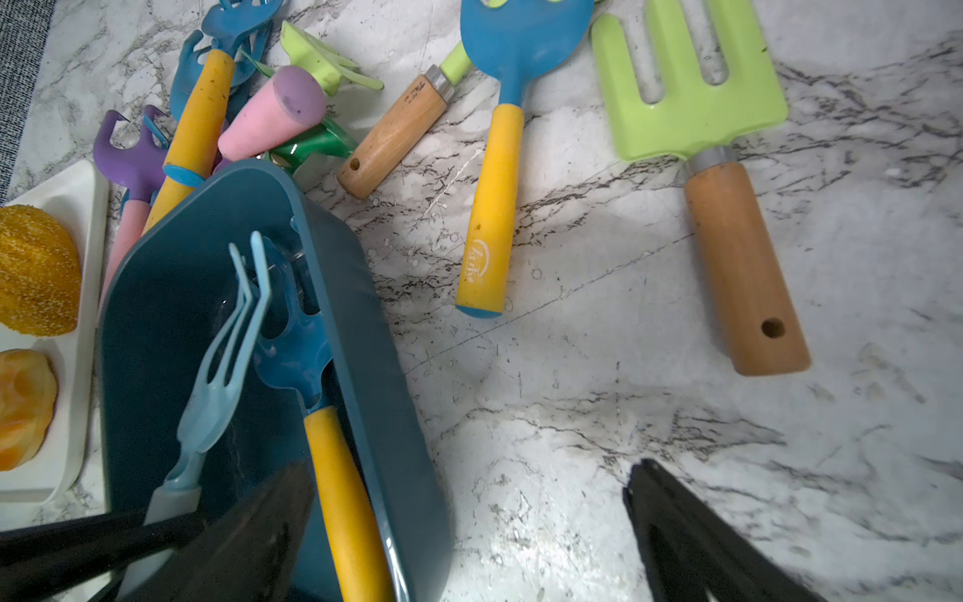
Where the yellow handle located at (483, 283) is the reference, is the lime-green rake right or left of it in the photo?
Right

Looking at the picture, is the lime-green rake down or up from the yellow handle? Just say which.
Up

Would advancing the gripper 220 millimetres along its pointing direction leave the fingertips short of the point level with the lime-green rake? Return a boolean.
False

